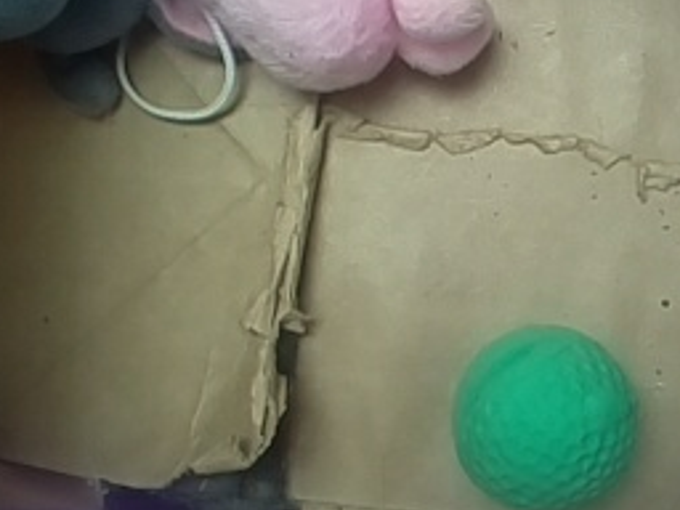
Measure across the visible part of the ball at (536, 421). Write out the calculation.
Actual size: about 4.0 cm
Endpoints: (455, 421), (636, 421)
Size in the image = 636 - 455 = 181 px
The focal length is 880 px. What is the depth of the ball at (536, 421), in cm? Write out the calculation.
Distance = focal length * actual size / size in the image = 880 * 4.0 / 181 = 19.4 cm
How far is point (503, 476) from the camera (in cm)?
19.1
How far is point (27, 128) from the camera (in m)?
0.23
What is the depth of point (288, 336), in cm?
21.9
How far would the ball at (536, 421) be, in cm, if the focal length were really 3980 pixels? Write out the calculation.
Distance = focal length * actual size / size in the image = 3980 * 4.0 / 181 = 88.0 cm
